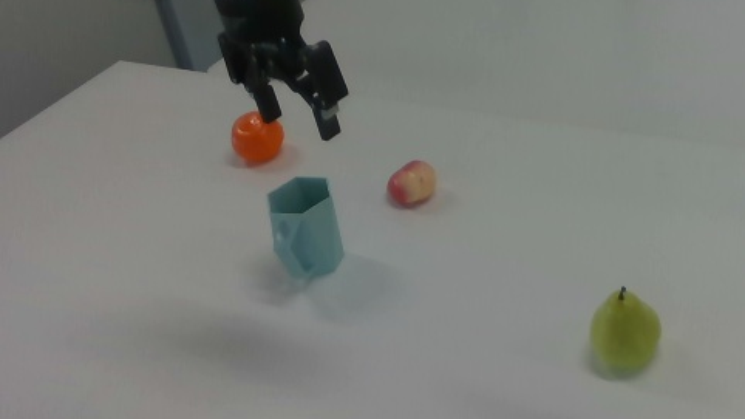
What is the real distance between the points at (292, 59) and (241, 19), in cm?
6.0
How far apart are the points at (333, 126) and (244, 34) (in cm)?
12.2
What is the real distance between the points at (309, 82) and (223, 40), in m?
0.110
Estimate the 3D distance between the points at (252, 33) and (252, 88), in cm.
10.6
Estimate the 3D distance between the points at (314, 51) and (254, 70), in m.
0.092
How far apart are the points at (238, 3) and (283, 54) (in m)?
0.066
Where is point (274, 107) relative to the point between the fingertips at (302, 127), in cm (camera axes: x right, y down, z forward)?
-3.4, -2.2, 2.1
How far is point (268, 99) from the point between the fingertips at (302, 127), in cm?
5.0
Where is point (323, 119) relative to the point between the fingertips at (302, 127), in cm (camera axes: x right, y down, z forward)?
3.1, -0.6, -4.7
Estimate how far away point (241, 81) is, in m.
0.972
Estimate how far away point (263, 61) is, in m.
0.921
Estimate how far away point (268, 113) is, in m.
0.984
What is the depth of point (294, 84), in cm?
89.9
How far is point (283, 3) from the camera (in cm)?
87.0
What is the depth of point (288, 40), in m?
0.884
